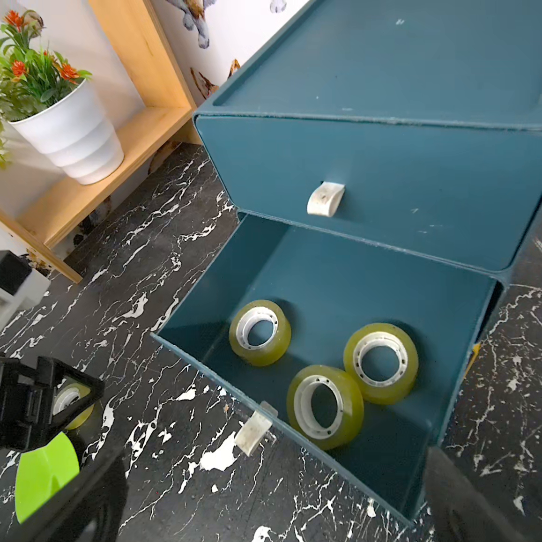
How should I move, left or right, to get my gripper in line with the bottom drawer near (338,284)? -> Right
gripper pushed 40mm where it points... still short of the yellow-green tape roll near (332,436)? -> Yep
Relative to my gripper, is the yellow-green tape roll near (332,436) on the left or the right? -> Right
